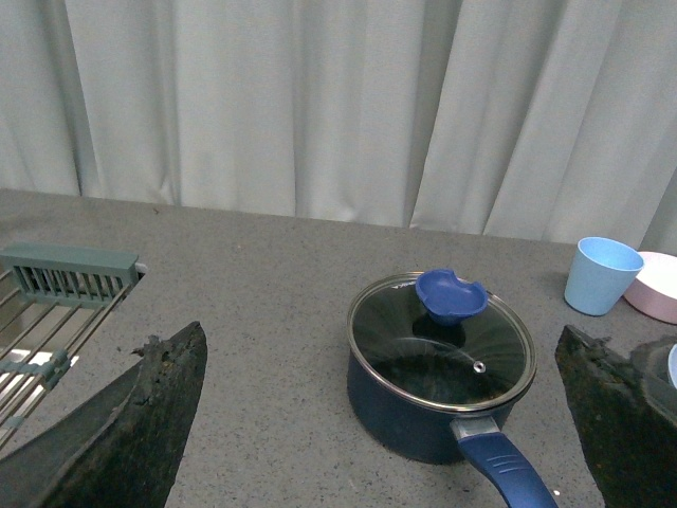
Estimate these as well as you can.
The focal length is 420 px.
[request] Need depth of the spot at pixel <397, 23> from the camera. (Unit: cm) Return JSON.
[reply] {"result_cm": 54.4}
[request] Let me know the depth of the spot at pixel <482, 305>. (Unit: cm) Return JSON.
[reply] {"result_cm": 34.9}
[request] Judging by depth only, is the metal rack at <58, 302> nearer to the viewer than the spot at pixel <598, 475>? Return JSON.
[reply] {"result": false}
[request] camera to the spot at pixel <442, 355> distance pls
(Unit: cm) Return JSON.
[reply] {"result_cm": 36.5}
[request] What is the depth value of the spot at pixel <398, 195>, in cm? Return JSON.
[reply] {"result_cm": 68.5}
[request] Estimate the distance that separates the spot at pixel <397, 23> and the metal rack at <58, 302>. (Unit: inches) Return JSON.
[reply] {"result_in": 24.5}
